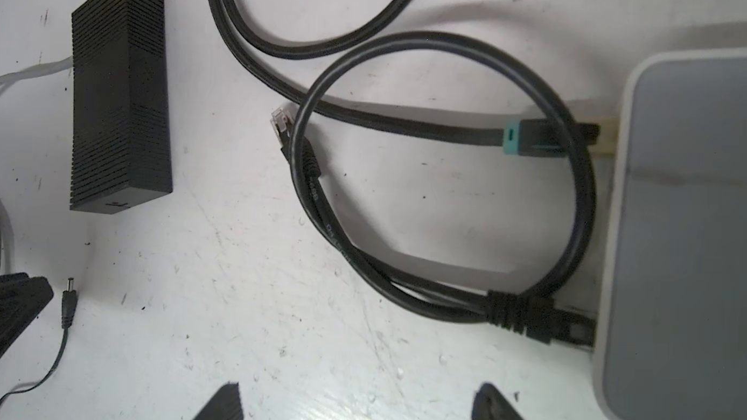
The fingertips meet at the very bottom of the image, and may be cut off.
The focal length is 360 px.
1. Before approaching the grey-white router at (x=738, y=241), how far must I move horizontally and vertically to be lined up? Round it.
right: 4 in, up: 1 in
2. Does the plug sit on the left-hand side of the gripper in this picture? (Y/N)
Y
3. How far in front of the end effector tip, along its axis, is the plug? Round it.
6 in
